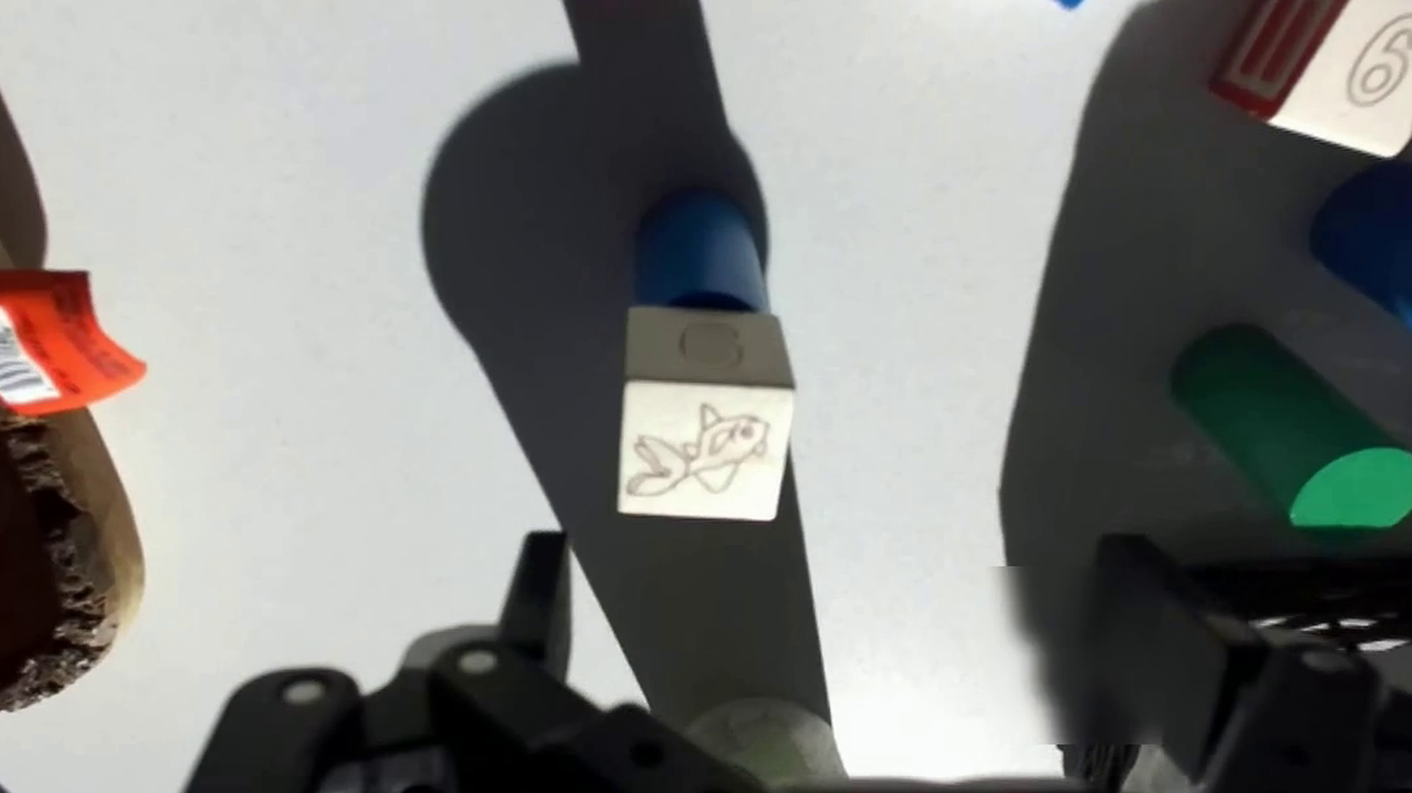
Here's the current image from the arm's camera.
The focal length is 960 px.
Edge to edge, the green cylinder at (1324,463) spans 2.9 centimeters.
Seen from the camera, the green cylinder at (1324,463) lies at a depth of 21.5 centimeters.
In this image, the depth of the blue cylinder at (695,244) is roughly 21.3 centimeters.
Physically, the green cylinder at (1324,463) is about 6.5 centimeters in length.
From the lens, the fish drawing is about 17.6 centimeters away.
